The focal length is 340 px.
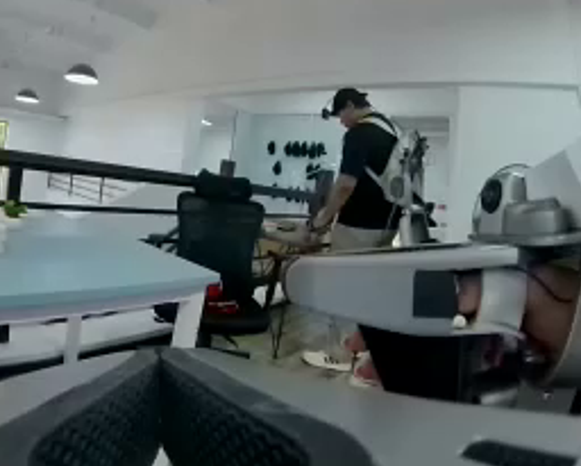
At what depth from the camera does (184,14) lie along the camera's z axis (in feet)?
14.799

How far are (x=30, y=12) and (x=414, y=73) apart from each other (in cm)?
595.8

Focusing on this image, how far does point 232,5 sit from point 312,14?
127.7 cm

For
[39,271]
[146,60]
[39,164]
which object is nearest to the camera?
[39,271]

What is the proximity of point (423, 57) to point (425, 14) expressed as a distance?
45.3 centimetres

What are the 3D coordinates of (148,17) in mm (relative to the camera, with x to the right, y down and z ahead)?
(-2137, -3632, 4692)

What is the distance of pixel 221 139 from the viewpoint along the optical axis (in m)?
6.247

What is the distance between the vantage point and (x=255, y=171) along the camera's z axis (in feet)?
21.056

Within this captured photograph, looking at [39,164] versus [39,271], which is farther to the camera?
[39,164]

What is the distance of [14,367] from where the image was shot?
1125mm

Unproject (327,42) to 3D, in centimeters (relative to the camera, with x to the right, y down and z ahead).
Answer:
(53.1, -209.7, 366.4)

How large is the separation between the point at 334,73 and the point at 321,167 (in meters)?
2.306

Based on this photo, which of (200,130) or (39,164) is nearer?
(39,164)

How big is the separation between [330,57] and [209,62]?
1.763m

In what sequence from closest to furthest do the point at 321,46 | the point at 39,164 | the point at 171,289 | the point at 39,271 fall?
the point at 39,271, the point at 171,289, the point at 39,164, the point at 321,46

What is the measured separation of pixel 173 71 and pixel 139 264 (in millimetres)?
4759

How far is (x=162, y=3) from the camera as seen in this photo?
4.401 m

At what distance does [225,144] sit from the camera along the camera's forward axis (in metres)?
6.253

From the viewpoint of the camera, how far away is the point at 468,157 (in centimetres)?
350.8

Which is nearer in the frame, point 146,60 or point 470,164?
point 470,164

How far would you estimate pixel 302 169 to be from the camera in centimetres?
602.8

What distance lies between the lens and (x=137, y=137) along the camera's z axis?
534.3cm

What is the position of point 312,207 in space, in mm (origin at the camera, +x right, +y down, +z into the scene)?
(223, -252, 3644)
